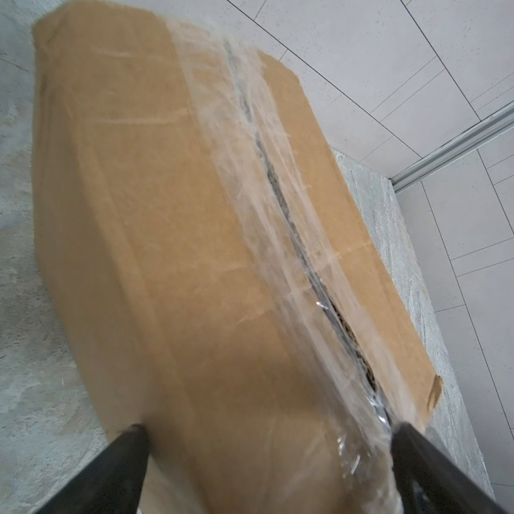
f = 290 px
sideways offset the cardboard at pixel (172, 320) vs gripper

2.5 centimeters to the left

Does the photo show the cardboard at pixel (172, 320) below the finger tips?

no

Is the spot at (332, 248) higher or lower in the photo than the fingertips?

higher

